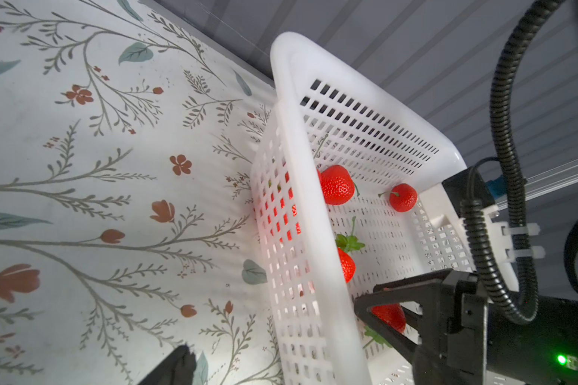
Horizontally, the white basket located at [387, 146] is offset from the gripper to the right.
Horizontally, the strawberry located at [402, 195] is offset from the gripper to the right.
Along the gripper's pointing direction, the strawberry located at [402, 195] lies ahead of the fingertips by 27 centimeters.
